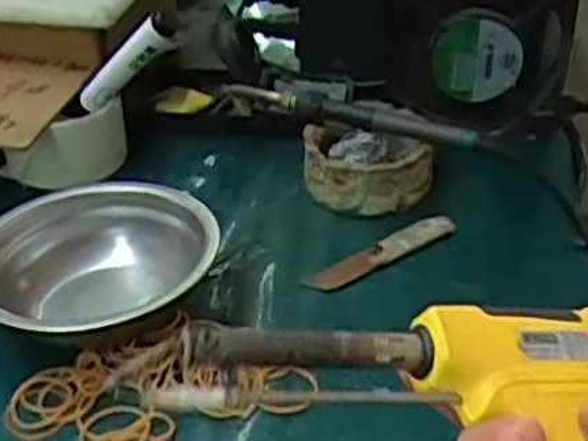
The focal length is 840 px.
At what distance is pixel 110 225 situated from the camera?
484 mm

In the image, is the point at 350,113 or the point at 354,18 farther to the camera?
the point at 354,18

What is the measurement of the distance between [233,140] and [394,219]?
146 millimetres

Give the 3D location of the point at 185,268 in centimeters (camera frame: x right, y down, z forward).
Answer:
(-6.1, 2.7, 47.3)

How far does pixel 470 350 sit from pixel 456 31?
0.355 meters

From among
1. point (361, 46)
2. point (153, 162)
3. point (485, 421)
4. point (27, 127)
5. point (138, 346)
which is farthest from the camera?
point (361, 46)

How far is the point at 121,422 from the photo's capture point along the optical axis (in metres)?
0.394

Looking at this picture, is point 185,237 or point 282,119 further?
point 282,119

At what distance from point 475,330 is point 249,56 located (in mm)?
395

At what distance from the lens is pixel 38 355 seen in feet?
1.425

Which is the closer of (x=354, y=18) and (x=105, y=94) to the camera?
(x=105, y=94)

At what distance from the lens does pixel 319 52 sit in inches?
28.79

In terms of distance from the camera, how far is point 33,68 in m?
0.604

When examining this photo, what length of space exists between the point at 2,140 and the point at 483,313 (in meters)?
0.339

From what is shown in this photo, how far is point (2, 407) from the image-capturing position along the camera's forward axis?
404 millimetres

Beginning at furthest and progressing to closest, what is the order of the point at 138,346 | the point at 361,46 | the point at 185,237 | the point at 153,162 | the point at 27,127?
the point at 361,46
the point at 153,162
the point at 27,127
the point at 185,237
the point at 138,346

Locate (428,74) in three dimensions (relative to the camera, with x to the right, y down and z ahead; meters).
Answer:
(0.097, -0.105, 0.603)

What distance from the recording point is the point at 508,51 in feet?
1.980

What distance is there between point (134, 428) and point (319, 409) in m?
0.087

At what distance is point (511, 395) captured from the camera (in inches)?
11.26

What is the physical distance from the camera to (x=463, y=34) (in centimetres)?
59.5

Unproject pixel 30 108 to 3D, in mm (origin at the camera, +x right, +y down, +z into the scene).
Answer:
(-173, -74, 550)

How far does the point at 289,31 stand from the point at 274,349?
0.472 meters
